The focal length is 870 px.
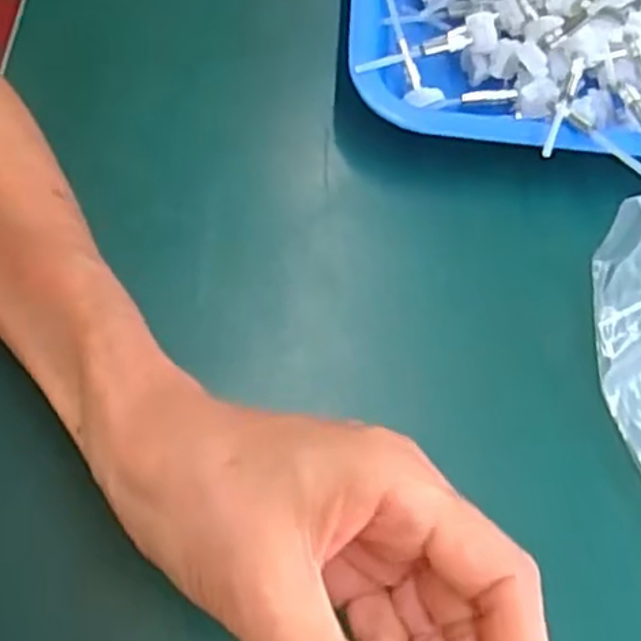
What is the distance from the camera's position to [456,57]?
398mm

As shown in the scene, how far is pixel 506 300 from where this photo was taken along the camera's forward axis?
35.6 cm

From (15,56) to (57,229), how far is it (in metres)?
0.15

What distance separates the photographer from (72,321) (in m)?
0.27

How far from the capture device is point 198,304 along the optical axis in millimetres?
352

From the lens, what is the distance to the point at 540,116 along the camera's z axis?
37.5 centimetres

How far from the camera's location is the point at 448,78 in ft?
1.32

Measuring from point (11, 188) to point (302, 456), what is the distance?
0.14 metres

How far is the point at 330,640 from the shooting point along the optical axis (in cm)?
22.8

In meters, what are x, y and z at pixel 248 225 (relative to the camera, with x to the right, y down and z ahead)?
(-0.030, -0.041, 0.363)

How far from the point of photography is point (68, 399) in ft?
0.88

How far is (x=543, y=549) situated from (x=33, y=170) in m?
0.23

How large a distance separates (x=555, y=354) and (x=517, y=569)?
136mm

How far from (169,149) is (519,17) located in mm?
172

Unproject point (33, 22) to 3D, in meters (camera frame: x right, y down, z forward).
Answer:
(-0.136, -0.141, 0.392)

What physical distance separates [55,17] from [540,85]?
229 mm

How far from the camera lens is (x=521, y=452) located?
34.6cm

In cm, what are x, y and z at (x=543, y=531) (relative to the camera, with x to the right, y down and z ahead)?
(8.3, 7.6, 34.0)
